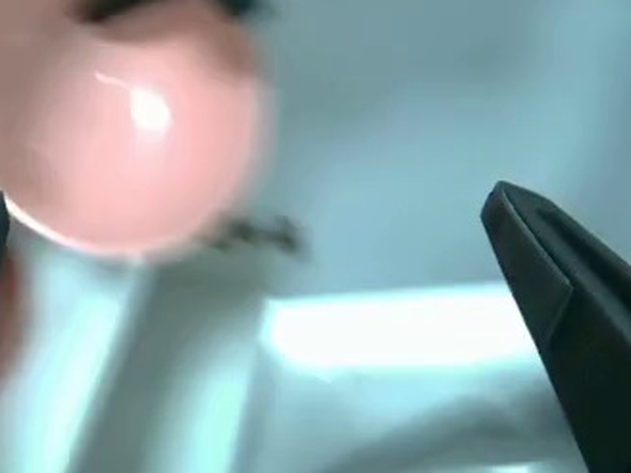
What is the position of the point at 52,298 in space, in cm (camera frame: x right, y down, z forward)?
(-15.4, 3.7, 35.4)

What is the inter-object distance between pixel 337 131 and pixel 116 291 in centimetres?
23.8

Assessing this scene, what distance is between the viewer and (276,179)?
542mm

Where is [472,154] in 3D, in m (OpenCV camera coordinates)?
(0.128, -0.067, 0.558)

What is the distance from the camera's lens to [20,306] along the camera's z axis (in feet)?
1.153

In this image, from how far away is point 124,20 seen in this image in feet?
0.904

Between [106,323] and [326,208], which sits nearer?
[106,323]

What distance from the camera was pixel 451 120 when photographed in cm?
54.2

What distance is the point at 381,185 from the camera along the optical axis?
22.01 inches

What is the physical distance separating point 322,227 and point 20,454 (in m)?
0.350

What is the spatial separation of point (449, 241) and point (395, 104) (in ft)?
0.513

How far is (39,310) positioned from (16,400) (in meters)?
0.057

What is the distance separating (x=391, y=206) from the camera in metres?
0.578

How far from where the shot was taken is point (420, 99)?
1.735 ft

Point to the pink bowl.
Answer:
(97,110)

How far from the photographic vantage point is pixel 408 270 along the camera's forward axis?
0.641 m
